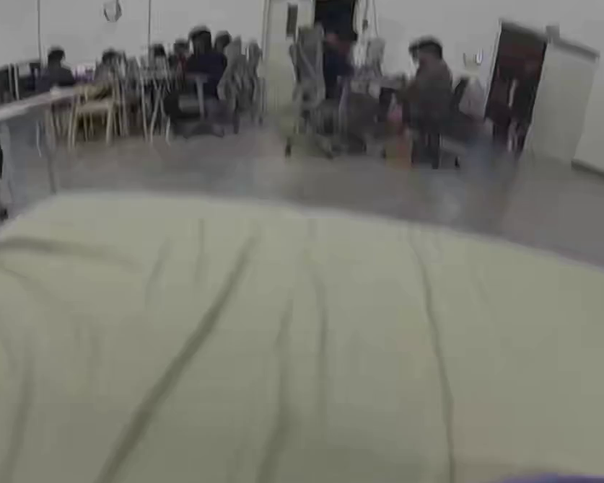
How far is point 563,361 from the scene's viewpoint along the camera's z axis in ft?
1.771

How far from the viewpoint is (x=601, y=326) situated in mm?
649

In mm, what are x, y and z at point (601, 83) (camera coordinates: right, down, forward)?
(4770, -3011, 5487)

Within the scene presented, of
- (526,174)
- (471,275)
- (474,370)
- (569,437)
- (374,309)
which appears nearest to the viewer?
(569,437)

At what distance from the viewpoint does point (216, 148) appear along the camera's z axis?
158.50 inches

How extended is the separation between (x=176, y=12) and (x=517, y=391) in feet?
24.791

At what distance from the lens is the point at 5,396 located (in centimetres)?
41.3

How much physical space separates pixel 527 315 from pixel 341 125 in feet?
11.108

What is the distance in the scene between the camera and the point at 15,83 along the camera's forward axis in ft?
20.832

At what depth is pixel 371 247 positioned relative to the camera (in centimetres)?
85.4

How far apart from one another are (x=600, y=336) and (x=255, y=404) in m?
0.639

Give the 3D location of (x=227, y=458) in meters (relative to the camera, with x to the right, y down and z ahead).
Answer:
(-0.078, 0.212, 0.364)

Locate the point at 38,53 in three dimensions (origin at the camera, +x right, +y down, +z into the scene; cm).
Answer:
(-507.5, -406.9, 674.4)

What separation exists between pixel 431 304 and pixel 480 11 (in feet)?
21.986

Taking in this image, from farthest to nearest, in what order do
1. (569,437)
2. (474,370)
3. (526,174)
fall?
(526,174)
(474,370)
(569,437)

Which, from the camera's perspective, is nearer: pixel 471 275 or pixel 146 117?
pixel 471 275

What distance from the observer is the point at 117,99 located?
458.1cm

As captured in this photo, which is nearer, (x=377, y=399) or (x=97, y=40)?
(x=377, y=399)

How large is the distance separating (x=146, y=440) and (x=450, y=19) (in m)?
6.966

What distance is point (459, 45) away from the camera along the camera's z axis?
586.2 cm

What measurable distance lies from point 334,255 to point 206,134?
4.191 meters

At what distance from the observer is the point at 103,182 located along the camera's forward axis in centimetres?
304.8

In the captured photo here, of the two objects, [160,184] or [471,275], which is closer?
[471,275]
